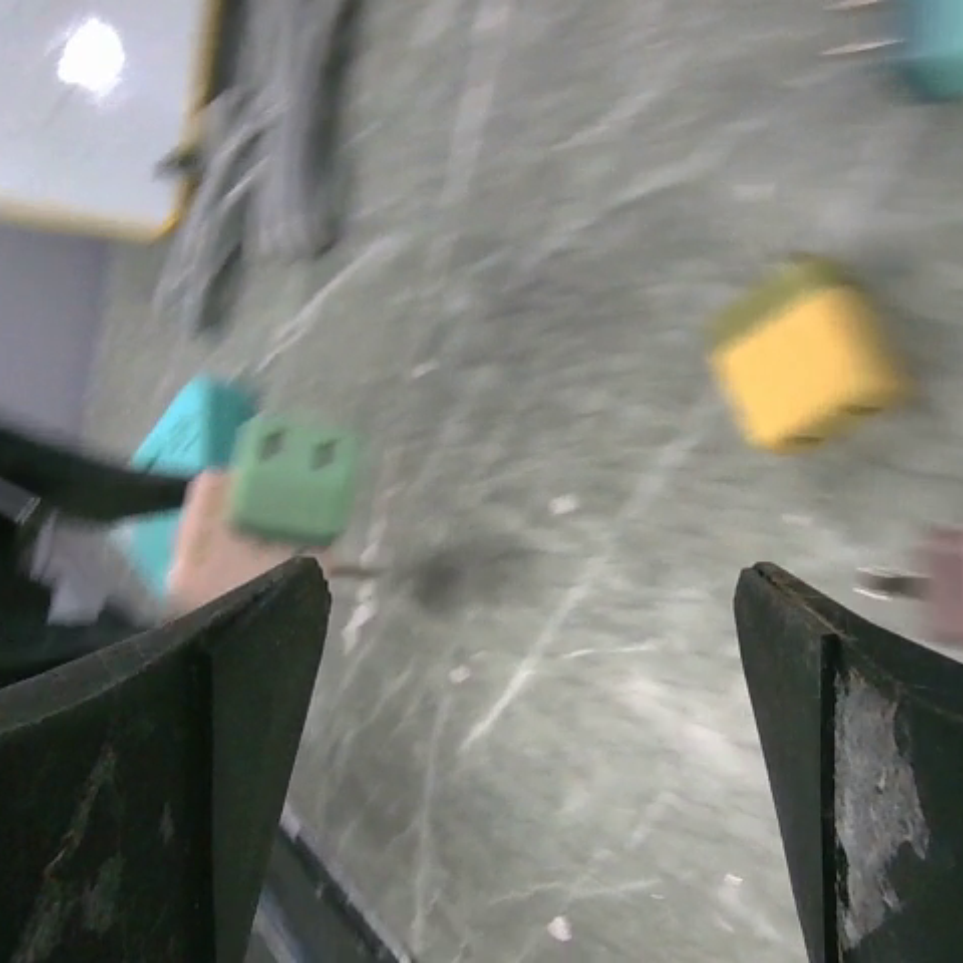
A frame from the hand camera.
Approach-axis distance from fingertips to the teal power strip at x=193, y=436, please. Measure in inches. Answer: 9.5 in
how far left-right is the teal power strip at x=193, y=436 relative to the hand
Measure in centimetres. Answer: 22.4 cm to the left
